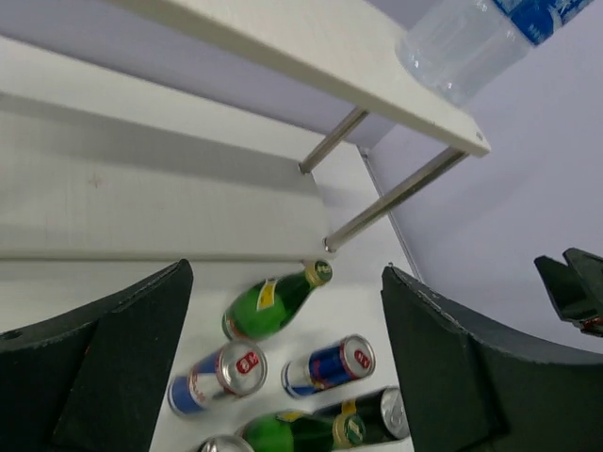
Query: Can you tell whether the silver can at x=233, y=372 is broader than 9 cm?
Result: no
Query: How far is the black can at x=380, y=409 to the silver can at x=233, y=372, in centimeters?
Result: 17.7
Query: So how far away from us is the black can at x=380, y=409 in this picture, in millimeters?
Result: 404
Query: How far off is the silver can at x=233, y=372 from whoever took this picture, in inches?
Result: 13.3
